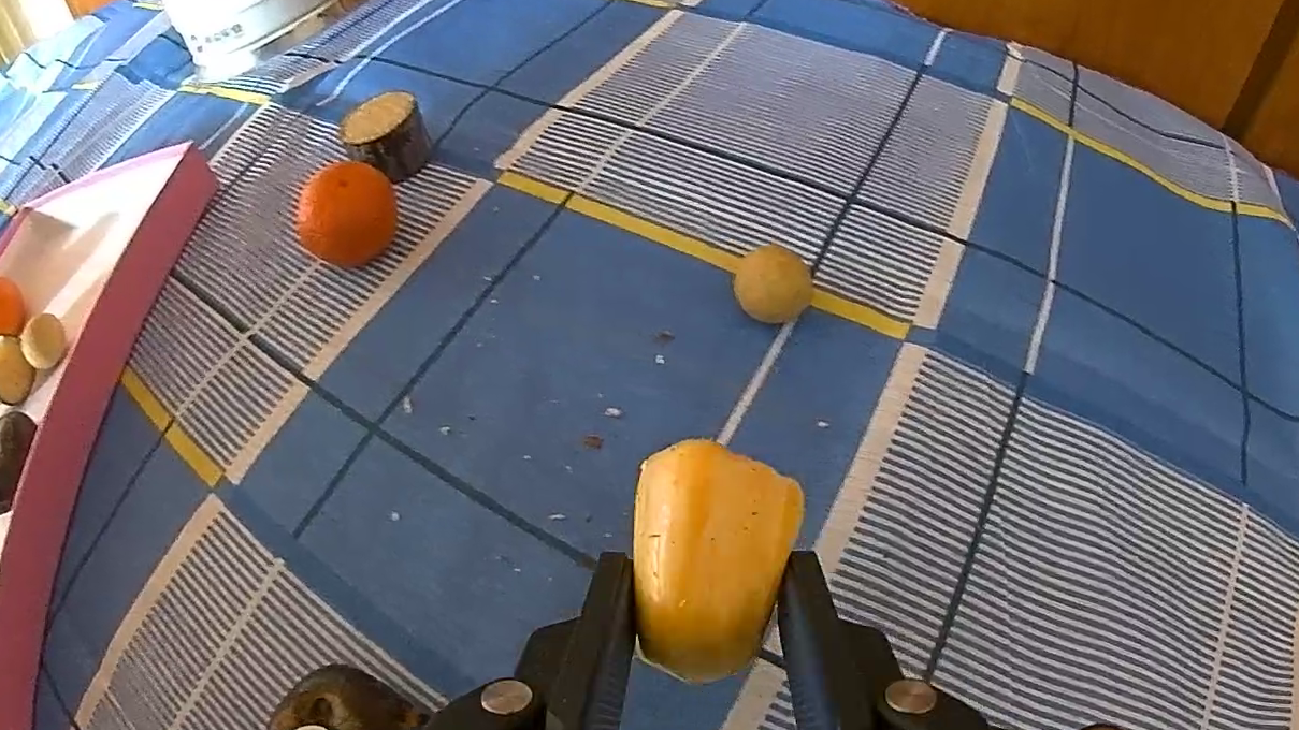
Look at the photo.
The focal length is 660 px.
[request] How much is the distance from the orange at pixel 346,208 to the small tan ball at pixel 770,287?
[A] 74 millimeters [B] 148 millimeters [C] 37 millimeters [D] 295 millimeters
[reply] [B] 148 millimeters
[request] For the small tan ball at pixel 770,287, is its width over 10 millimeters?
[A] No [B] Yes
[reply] [B] Yes
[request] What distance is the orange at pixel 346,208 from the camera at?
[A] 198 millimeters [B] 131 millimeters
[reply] [A] 198 millimeters
